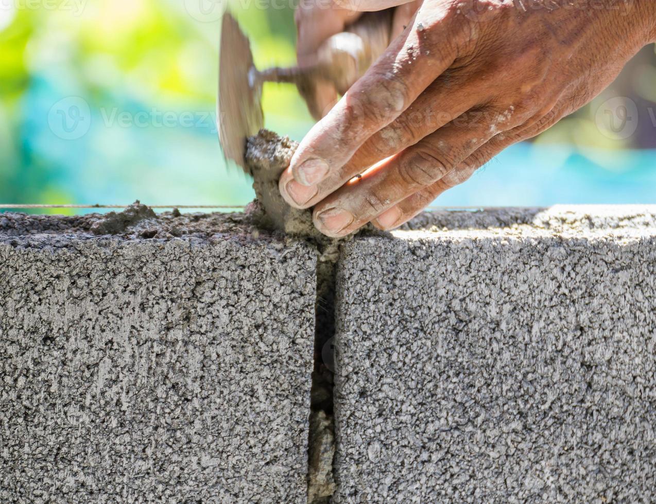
the blurred tool located at (325, 67) to pixel (428, 348) straight line (mm): 150
the blurred tool depth value (mm): 317
pixel (487, 372) observed depth (mm): 319
pixel (216, 343) depth estimate (mm): 294
pixel (428, 348) depth (from camera) (mm): 312
